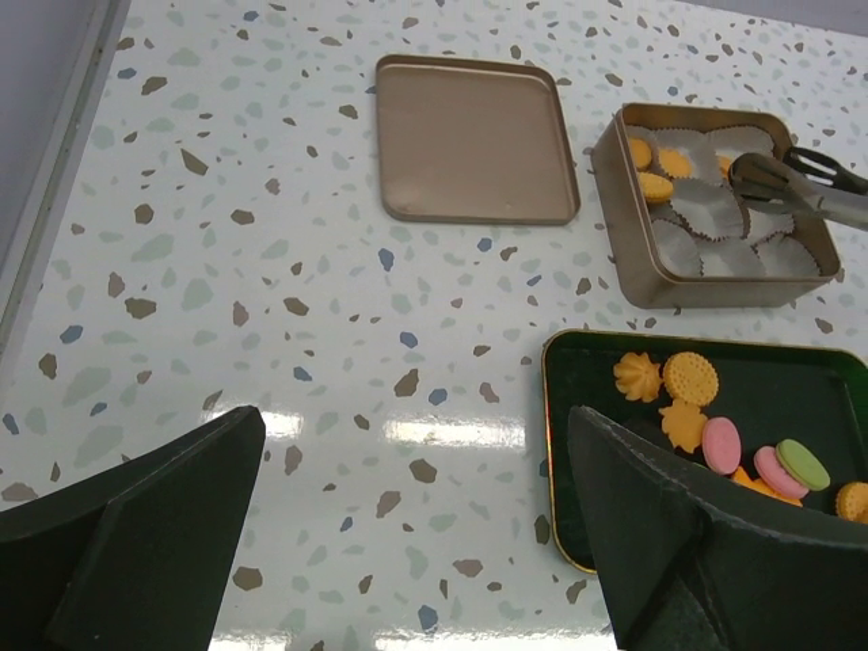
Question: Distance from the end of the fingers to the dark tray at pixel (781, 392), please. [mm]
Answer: About 445 mm straight-line.

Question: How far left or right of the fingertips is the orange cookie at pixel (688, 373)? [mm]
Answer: From here, 215 mm to the right.

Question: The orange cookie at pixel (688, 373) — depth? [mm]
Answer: It's about 441 mm away.

